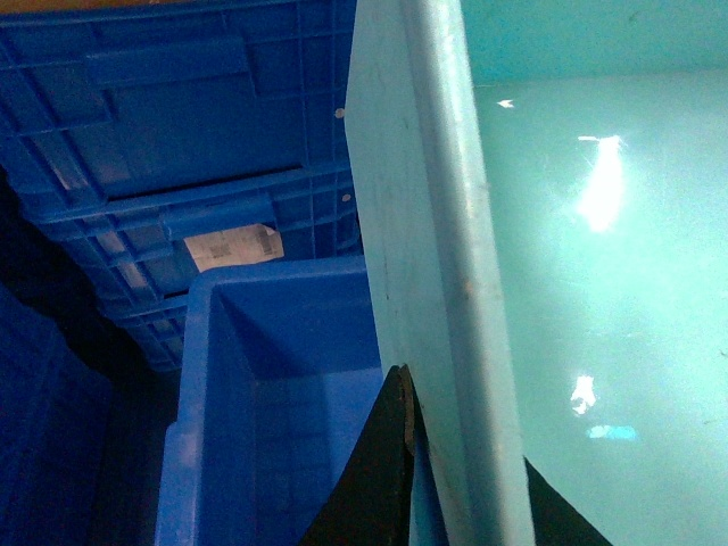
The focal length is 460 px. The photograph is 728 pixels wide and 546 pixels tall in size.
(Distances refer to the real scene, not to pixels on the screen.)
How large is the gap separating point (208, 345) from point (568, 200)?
0.756 ft

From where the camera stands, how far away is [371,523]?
0.061m

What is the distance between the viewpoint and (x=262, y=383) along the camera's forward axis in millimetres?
459

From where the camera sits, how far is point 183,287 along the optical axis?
499 mm

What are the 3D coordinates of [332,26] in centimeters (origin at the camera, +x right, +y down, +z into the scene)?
(-3.1, -18.6, 33.1)

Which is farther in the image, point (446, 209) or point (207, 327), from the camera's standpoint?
point (207, 327)

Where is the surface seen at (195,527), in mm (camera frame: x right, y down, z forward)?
(-91, 123, 231)

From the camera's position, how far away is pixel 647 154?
173mm

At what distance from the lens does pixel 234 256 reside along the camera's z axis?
481mm

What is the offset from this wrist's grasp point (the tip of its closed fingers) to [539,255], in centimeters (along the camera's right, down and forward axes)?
(4.9, -3.3, 6.1)

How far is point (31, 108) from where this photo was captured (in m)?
0.312

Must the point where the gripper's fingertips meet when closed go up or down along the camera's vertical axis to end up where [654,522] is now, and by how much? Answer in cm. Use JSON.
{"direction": "down", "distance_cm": 5.7}

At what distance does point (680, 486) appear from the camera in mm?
155

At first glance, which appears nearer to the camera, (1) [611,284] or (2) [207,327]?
(1) [611,284]

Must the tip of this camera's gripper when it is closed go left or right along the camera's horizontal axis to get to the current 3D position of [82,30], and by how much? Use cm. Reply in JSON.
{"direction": "left", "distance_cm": 19.0}

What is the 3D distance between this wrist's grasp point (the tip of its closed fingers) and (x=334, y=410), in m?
0.377

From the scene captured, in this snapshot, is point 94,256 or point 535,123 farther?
point 94,256

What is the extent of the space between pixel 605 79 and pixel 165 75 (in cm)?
28.1

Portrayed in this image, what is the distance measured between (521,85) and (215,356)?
24.6cm

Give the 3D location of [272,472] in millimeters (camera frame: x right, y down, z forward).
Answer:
(-96, 177, 428)

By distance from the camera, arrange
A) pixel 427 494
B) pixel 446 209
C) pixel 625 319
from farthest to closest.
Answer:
pixel 625 319 > pixel 427 494 > pixel 446 209

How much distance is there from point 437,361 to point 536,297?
0.326ft

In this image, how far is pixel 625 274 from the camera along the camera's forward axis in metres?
0.166

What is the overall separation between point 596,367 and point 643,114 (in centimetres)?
9.8

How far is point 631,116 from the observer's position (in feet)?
0.566

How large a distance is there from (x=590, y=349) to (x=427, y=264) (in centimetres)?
11.6

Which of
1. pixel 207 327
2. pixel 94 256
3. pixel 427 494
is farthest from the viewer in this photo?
pixel 94 256
